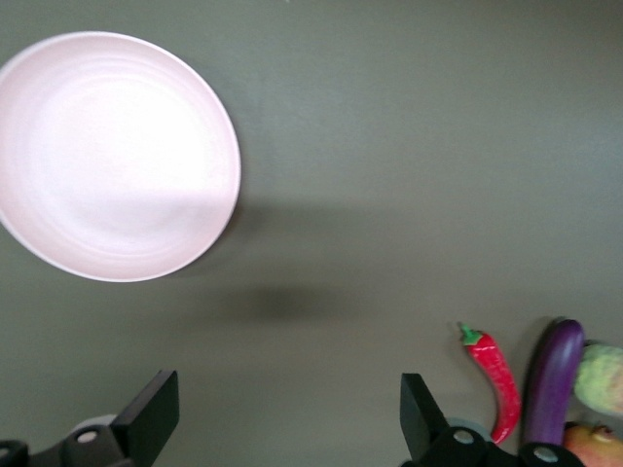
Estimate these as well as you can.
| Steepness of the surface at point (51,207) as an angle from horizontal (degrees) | 15 deg |
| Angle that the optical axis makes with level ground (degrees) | 76 deg |
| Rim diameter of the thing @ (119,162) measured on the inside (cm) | 19.2 cm |
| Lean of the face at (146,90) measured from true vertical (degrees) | 84 deg |
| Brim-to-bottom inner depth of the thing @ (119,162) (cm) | 2.0 cm |
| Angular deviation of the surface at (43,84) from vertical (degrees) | 58 deg |
